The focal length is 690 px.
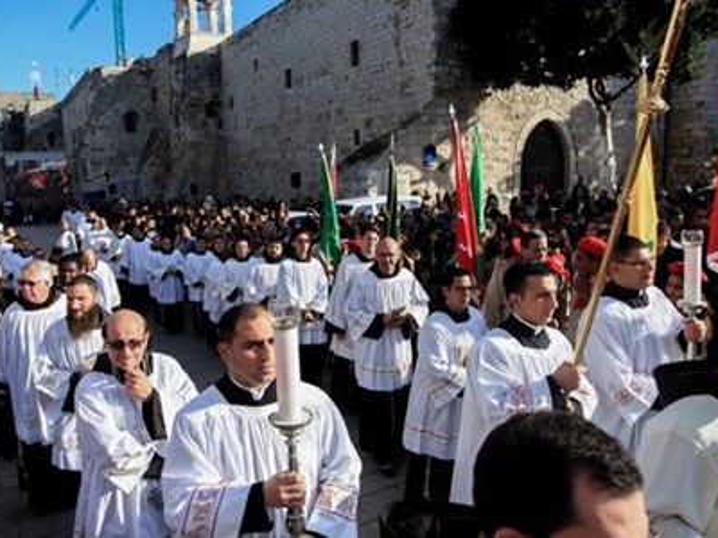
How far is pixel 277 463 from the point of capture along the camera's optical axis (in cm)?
277

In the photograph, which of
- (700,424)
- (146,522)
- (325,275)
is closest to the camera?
(700,424)

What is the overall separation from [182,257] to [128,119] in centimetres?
2474

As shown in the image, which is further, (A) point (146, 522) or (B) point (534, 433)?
(A) point (146, 522)

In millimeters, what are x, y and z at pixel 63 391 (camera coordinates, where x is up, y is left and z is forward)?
(-785, 1882, 4478)

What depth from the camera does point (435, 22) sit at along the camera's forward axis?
17.9m

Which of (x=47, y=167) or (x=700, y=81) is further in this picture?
(x=47, y=167)

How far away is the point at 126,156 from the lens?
110 feet

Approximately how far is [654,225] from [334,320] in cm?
298

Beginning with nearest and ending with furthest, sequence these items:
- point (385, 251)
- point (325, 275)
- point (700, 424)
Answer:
point (700, 424)
point (385, 251)
point (325, 275)

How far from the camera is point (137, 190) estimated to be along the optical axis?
33.1 meters

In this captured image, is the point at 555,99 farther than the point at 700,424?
Yes

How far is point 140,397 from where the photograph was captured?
336cm

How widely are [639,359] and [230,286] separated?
251 inches

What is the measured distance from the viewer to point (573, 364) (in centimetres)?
319

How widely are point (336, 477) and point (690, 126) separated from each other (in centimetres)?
2173

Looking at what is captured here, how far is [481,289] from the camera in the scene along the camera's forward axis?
252 inches

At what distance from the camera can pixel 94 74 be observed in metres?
32.8

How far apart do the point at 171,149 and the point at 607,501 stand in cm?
3215

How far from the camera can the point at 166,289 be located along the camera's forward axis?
11.2 m

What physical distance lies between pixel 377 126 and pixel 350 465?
18467 mm

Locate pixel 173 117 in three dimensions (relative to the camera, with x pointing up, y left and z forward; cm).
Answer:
(670, 819, 3082)

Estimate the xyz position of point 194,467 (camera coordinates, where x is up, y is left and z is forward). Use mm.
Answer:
(-759, 627, 2665)
